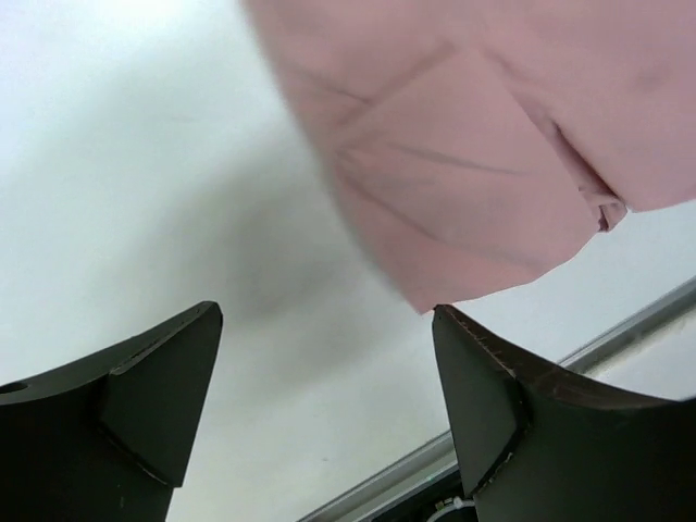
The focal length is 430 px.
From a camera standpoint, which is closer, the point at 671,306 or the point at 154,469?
the point at 154,469

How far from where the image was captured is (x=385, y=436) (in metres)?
0.331

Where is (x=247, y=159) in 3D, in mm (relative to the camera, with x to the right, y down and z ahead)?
(-46, -53, 214)

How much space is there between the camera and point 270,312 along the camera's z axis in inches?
10.17

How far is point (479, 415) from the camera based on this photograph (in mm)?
101

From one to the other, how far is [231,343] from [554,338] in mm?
232

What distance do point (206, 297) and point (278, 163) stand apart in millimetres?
88

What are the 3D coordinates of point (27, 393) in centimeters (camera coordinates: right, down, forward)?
(-5.3, 2.2, 7.2)

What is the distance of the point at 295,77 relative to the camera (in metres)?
0.197

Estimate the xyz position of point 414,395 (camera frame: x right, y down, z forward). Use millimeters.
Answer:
(56, 96, 316)

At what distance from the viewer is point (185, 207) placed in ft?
0.718

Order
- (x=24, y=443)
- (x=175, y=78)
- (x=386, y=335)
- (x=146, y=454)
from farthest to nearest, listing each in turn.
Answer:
(x=386, y=335) → (x=175, y=78) → (x=146, y=454) → (x=24, y=443)

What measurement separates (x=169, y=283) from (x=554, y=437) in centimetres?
21.6

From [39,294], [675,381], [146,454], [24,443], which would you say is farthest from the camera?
[675,381]

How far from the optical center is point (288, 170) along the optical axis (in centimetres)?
22.0

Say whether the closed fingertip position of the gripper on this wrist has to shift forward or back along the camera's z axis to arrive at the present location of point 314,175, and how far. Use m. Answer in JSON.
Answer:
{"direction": "forward", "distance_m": 0.075}

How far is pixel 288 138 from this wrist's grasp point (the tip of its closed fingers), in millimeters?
104

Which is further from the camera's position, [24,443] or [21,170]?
[21,170]

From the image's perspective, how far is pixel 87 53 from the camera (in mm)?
180

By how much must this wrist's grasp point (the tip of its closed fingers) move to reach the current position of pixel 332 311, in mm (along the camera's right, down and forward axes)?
(1, 12, 117)

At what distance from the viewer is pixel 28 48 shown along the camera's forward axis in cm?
17.6

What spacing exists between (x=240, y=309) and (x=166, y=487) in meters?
0.149

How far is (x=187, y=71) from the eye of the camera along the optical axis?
0.190 m

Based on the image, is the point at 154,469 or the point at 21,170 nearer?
the point at 154,469

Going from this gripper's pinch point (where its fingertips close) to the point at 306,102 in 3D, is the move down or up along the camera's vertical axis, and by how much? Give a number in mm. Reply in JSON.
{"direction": "up", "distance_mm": 95}

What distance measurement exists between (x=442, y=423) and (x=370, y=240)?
18.0 centimetres

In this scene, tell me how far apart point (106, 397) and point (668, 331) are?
1.283 feet
